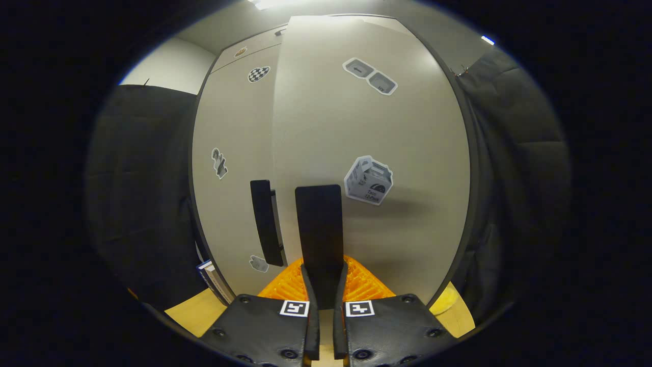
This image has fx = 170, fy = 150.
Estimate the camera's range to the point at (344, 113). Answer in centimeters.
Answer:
16 centimeters
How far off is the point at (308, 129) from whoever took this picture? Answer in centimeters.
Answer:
18 centimeters
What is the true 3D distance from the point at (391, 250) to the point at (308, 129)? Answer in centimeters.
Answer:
20 centimeters
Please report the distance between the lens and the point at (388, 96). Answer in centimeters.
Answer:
15 centimeters
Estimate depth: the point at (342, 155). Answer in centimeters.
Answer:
17 centimeters
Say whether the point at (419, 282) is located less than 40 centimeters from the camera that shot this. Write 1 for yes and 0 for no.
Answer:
1
